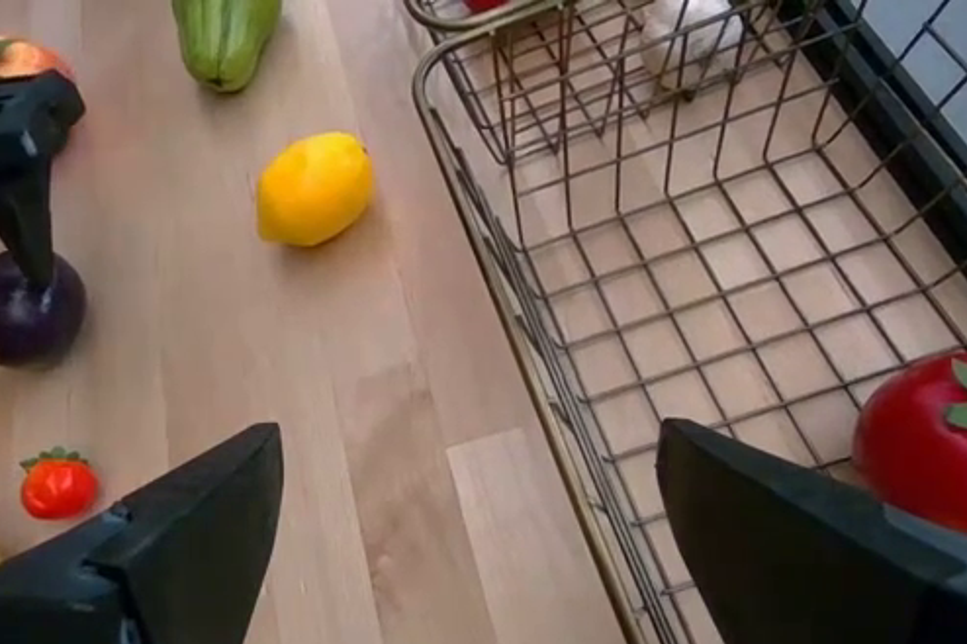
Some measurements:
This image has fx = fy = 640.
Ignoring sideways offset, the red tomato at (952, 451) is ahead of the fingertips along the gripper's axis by 92 mm.
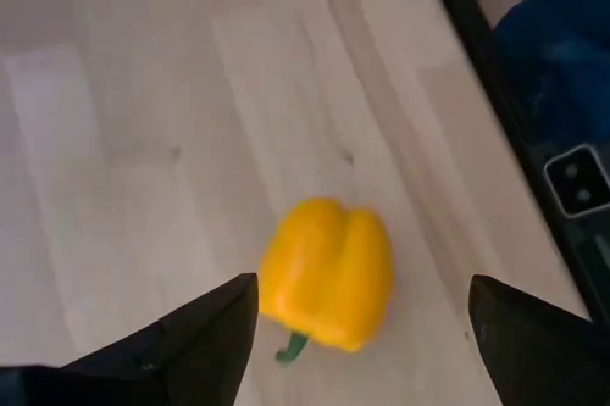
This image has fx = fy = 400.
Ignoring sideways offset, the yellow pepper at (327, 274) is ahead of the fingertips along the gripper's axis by 77 mm.
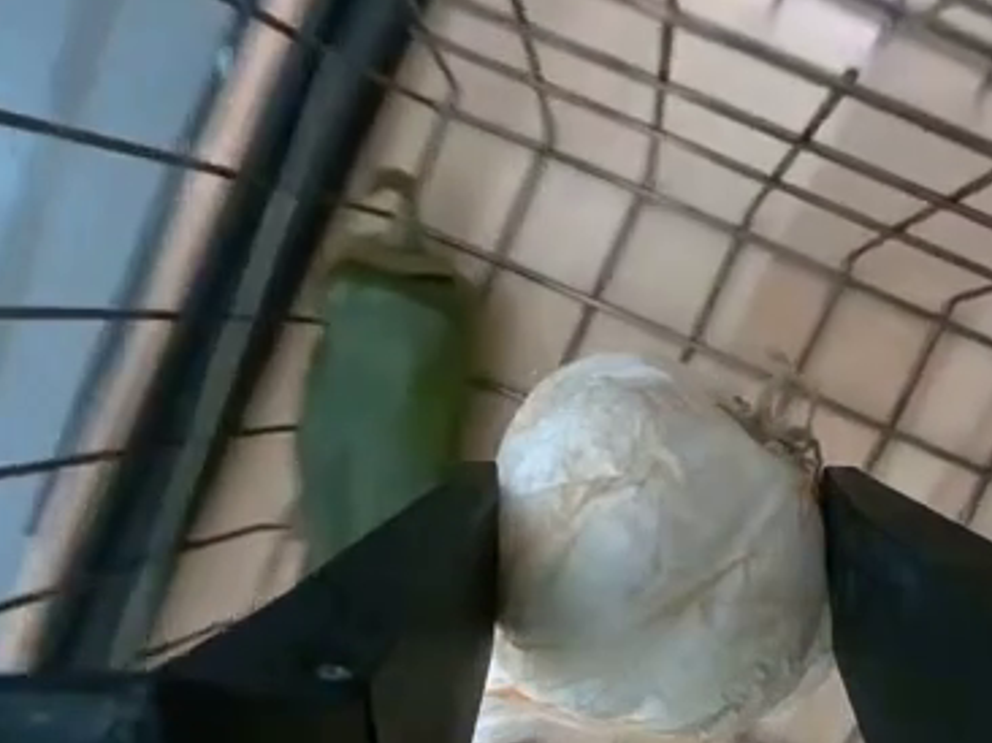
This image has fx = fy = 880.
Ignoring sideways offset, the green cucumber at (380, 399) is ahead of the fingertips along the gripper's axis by 76 mm.
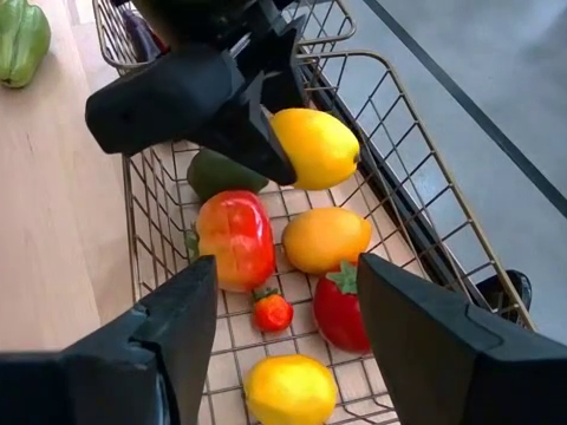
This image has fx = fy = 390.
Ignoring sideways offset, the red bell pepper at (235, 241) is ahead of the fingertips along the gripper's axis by 165 mm.
